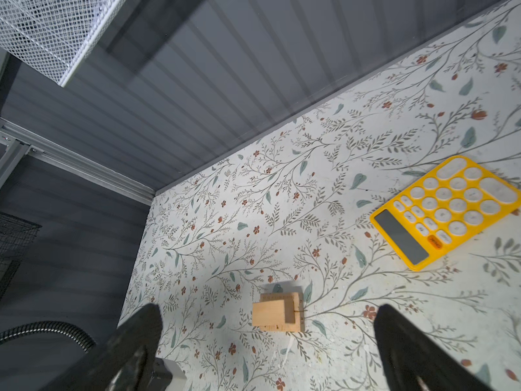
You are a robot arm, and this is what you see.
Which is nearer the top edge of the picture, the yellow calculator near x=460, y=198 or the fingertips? The yellow calculator near x=460, y=198 is nearer the top of the picture than the fingertips.
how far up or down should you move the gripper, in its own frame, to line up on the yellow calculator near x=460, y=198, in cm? You'd move 3.9 centimetres down.
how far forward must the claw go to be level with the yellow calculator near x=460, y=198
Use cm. Still 16.8 centimetres.
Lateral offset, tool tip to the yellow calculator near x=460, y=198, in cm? 23.5 centimetres to the right, approximately.
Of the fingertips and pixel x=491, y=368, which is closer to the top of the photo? The fingertips are nearer the top of the photo than pixel x=491, y=368.
